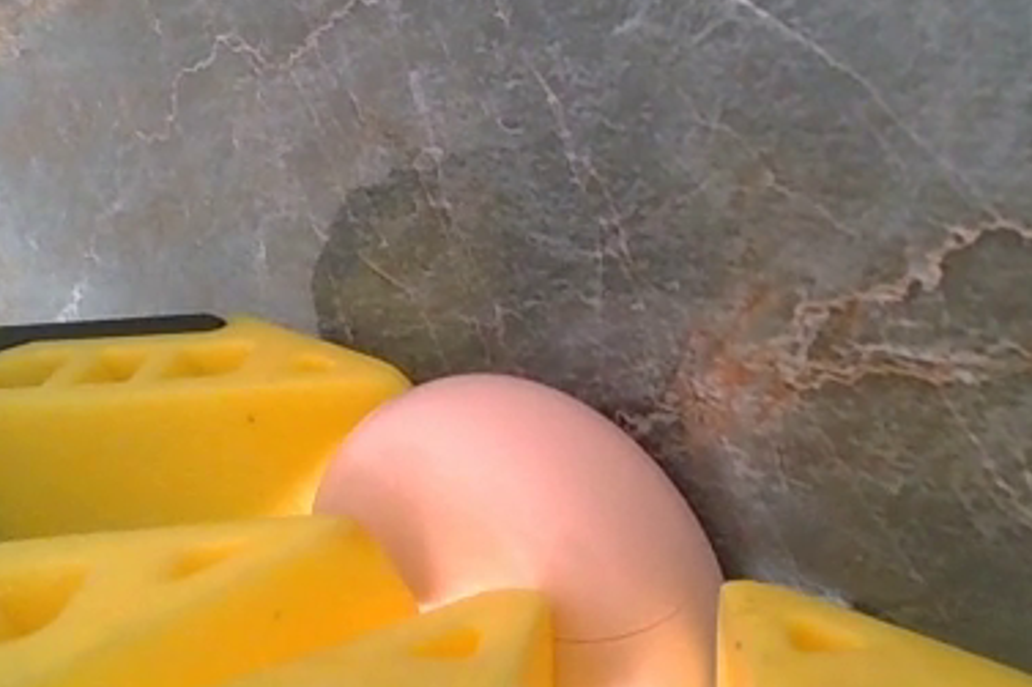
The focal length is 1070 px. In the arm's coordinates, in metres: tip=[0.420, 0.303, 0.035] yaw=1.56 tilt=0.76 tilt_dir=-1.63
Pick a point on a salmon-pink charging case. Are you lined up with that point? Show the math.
Salmon-pink charging case: pixel (491, 483)
Where the gripper would land if it went straight down: (636, 628)
Error right in the image ≈ -0.016 m
Error up in the image ≈ 0.009 m
Image right, in the arm's axes = (cos(yaw), sin(yaw)) = (cos(1.56), sin(1.56)) = (0.011, 1.000)
Image up, in the arm's axes = (-sin(yaw), cos(yaw)) = (-1.000, 0.011)
Move = error right · image right + error up · image up = -0.016 · (0.011, 1.000) + 0.009 · (-1.000, 0.011) = (-0.009, -0.016) m
Target = tip + move = (0.420, 0.303) + (-0.009, -0.016) = (0.411, 0.287) m
Distance to move = √((-0.009)² + (-0.016)²) = 0.018 m
Lined up (within 0.02 m)? 0.018 < 0.02, so yes
